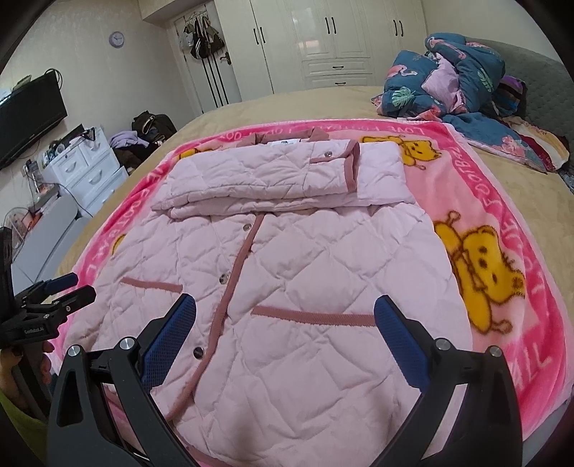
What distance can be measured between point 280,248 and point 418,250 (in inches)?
6.92

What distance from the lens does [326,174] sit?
12.64 inches

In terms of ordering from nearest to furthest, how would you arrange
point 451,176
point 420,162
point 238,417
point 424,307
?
point 238,417 → point 424,307 → point 451,176 → point 420,162

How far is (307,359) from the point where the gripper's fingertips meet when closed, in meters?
0.087

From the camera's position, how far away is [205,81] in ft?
8.316

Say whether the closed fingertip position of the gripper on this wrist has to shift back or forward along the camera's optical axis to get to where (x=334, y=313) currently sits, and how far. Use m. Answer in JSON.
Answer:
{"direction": "forward", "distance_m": 0.074}

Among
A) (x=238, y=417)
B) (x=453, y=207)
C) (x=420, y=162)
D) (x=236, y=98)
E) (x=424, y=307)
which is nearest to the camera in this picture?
(x=238, y=417)

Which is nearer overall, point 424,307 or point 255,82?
point 424,307

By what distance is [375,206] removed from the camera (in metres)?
0.316

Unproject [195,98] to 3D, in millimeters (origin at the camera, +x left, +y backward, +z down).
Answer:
(1406, -2773, -2161)

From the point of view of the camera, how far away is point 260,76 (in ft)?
6.868

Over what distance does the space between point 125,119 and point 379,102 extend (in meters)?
2.369

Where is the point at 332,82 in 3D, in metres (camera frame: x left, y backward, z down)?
(-0.559, -2.082, -1.796)

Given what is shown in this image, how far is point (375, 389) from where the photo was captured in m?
0.139

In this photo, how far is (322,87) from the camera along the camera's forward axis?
2139 millimetres

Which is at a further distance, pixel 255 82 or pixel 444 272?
pixel 255 82

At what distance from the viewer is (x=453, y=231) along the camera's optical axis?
273mm

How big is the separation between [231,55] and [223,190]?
2.599 metres

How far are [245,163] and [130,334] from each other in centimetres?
34.4

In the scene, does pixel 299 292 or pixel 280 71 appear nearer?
pixel 299 292

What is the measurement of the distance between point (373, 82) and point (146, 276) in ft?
9.322

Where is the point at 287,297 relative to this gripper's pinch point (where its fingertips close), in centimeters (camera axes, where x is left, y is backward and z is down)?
(-0.2, -10.0, 2.9)

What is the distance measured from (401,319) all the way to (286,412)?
129mm

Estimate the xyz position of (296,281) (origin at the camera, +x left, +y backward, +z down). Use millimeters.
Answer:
(-12, -242, 51)

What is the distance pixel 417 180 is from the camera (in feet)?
1.254

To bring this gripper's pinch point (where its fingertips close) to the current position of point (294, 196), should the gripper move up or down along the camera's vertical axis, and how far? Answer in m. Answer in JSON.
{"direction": "up", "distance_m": 0.097}

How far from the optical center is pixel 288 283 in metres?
0.243
